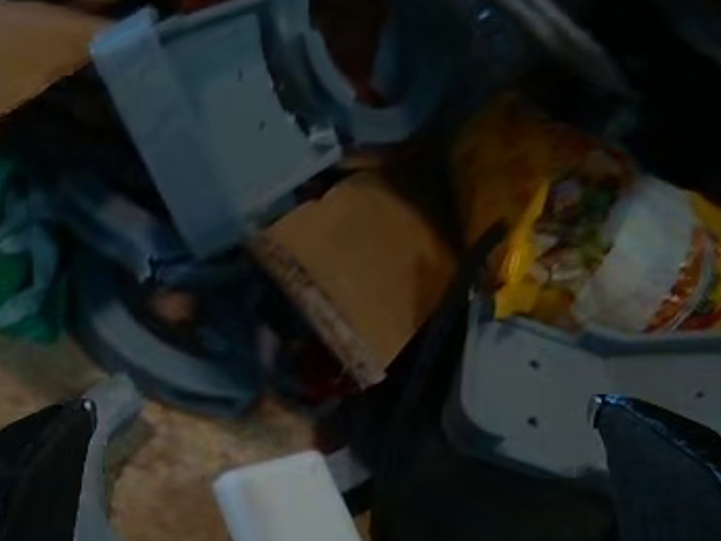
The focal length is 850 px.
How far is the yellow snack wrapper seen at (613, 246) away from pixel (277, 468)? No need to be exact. 5 inches
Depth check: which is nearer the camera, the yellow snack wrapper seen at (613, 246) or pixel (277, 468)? Pixel (277, 468)
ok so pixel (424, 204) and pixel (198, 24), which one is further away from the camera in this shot Pixel (424, 204)
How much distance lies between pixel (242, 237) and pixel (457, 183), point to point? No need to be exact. 4 inches
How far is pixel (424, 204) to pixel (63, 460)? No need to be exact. 6 inches
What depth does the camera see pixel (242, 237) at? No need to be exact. 7 inches
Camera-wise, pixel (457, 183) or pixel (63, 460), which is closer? Pixel (63, 460)
